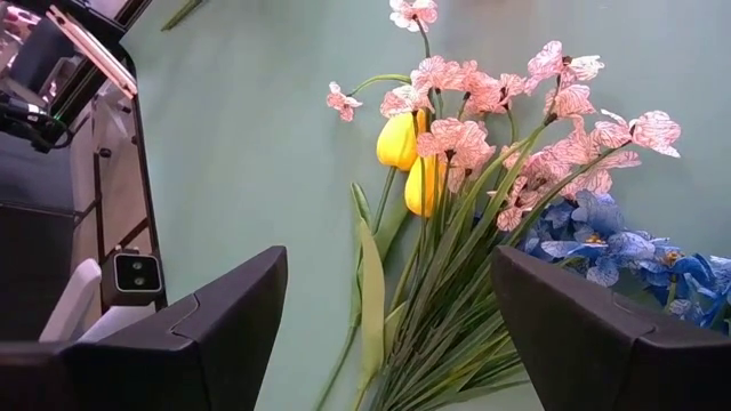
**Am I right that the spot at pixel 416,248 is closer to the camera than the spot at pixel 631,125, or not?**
nope

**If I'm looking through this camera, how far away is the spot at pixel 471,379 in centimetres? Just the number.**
20.7

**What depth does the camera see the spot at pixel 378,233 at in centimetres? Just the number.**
26.6

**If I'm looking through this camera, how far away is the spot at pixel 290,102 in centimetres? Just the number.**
36.3

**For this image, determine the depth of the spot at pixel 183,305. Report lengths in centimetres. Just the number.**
6.9

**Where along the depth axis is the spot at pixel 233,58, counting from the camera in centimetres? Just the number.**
43.9

